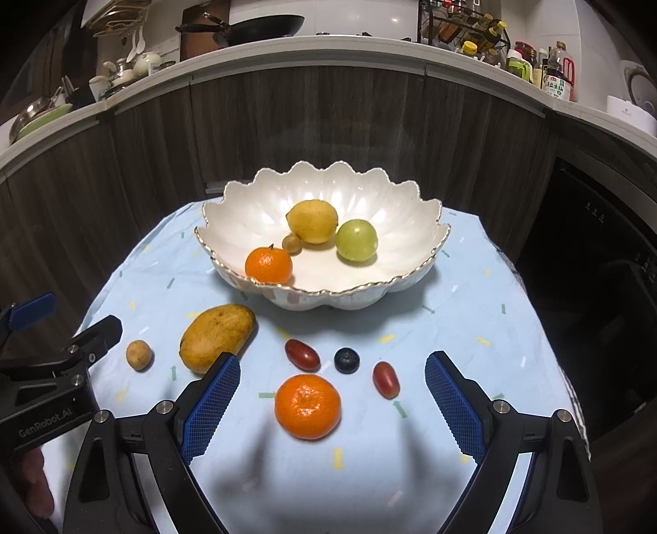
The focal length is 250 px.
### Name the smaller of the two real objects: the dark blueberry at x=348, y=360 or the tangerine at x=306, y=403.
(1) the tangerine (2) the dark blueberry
(2) the dark blueberry

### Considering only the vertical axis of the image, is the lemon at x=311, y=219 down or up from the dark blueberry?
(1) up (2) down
(1) up

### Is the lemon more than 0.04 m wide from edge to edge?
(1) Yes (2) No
(1) Yes

